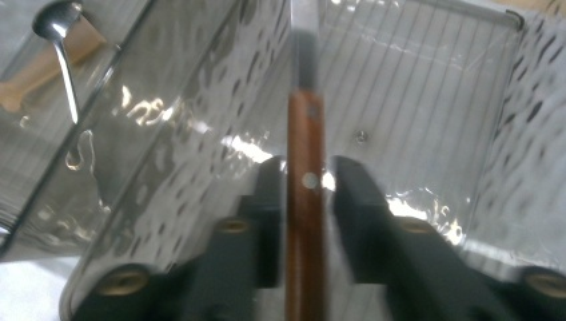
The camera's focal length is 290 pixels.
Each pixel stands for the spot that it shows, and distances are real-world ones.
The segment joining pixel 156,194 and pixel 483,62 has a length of 0.22 m.
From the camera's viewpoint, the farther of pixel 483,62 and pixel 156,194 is pixel 483,62.
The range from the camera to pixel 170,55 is 0.15 m.
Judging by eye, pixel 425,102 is 0.19 m from the camera.
